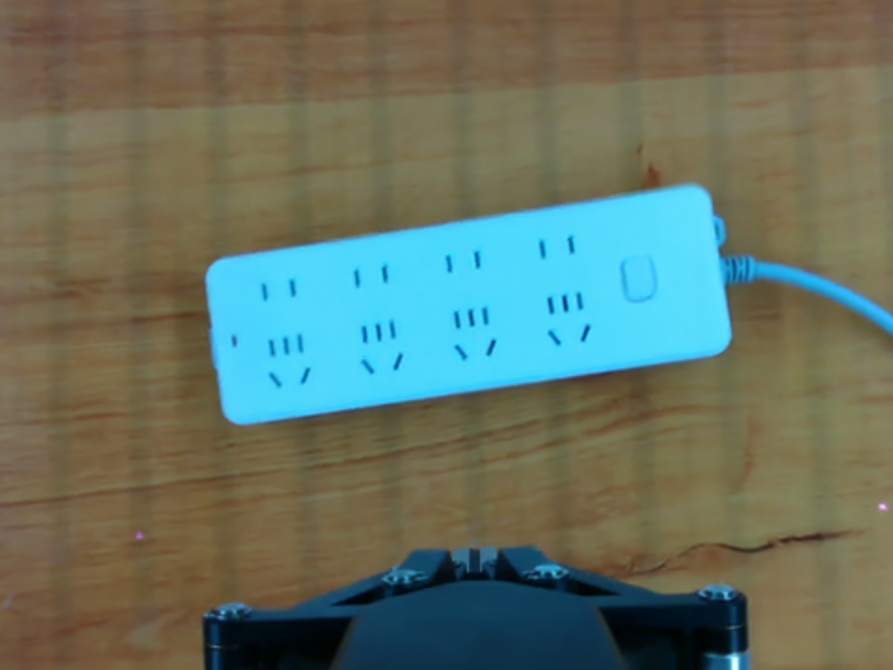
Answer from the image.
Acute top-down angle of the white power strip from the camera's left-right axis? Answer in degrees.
8
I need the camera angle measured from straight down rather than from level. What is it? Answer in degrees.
6
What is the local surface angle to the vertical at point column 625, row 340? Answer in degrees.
89
